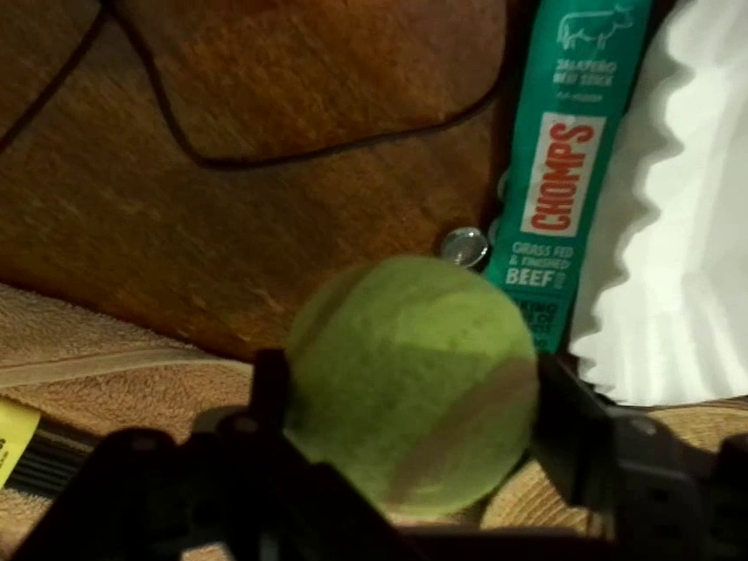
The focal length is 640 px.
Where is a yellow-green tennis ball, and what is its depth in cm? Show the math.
Location: (410, 344)
Edge pixels: (307, 305), (520, 455)
Span in pixels = sqrt((520 - 307)**2 + (455 - 305)**2) = 261 px
Actual span ~ 5.9 cm
Depth = focal length * actual span / span in pixels = 640 * 5.9 / 261 = 14.5 cm
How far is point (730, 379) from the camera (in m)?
0.266
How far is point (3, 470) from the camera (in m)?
0.295
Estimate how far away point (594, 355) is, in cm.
23.0
